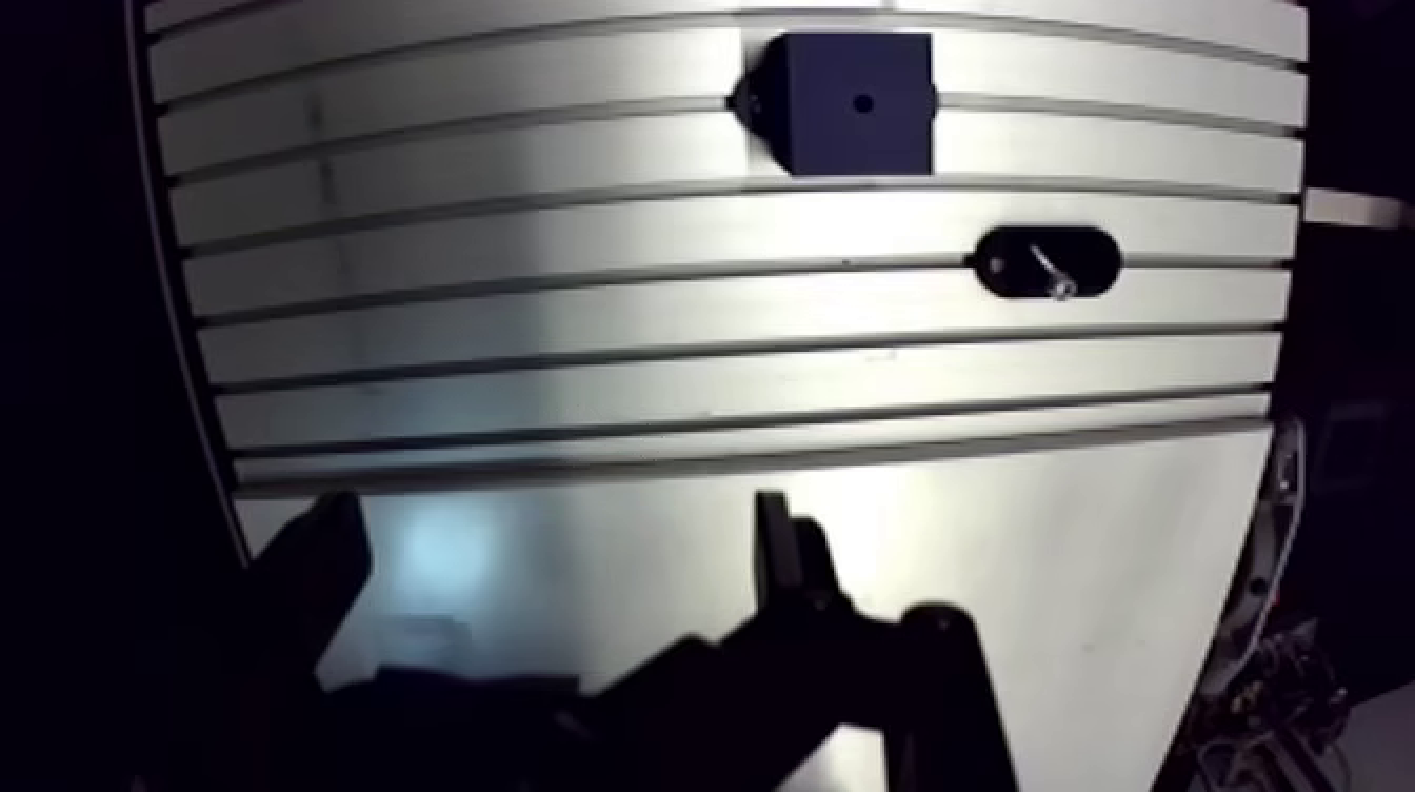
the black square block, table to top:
7.3 centimeters
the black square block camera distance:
37.3 centimeters
